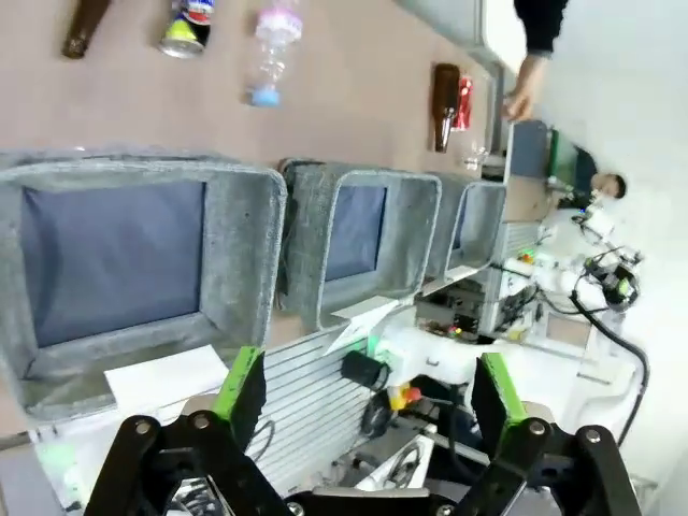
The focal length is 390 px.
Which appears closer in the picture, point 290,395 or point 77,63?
point 77,63

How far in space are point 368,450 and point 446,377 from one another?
0.41 metres

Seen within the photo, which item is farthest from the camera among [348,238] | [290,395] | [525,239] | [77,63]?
[525,239]

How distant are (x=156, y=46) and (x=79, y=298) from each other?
10.97 inches

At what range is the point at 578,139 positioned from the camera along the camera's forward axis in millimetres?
2623

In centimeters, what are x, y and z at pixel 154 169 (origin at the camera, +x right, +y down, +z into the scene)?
(-14.5, -7.2, 26.9)

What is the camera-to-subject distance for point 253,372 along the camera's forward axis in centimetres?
12.6

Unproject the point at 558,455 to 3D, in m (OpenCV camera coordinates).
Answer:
(0.058, 0.051, 0.085)

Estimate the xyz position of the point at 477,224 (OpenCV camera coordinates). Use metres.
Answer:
(0.358, -0.106, 1.000)

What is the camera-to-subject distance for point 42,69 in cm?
25.4

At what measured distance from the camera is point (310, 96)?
52.3cm

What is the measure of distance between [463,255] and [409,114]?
1.459 feet

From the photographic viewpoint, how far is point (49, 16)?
0.24 metres

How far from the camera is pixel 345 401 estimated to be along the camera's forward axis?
1044 mm

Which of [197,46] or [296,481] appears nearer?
[197,46]

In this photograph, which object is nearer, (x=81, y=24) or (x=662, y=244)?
(x=81, y=24)

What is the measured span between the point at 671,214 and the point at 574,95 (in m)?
1.22

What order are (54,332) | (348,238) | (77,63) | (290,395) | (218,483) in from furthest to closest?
(290,395) > (348,238) > (54,332) > (77,63) > (218,483)

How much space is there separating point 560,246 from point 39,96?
290.1 cm

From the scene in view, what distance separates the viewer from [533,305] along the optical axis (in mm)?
2358

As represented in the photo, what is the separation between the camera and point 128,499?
0.07 meters

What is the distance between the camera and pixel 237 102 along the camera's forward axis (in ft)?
1.43

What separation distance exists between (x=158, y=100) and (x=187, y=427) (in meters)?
0.38
